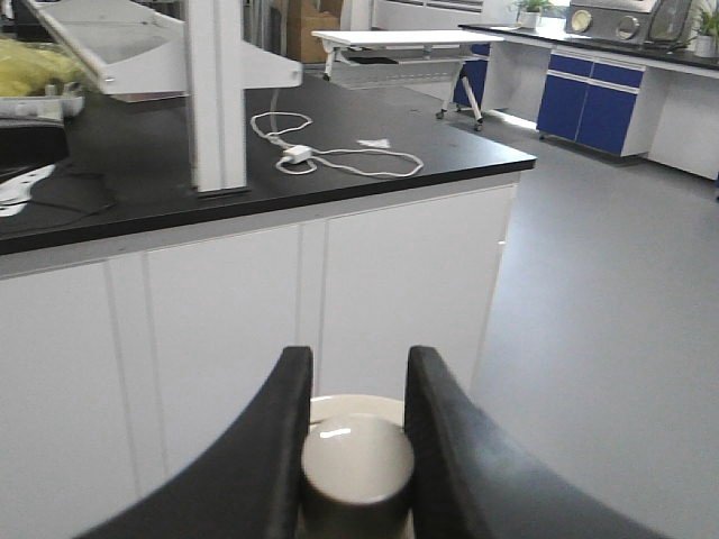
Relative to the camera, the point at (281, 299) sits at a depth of 1.12 meters.
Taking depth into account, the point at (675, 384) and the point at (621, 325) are 0.34 meters apart.
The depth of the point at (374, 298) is 1.26 meters.
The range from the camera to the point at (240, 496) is 0.07 meters.
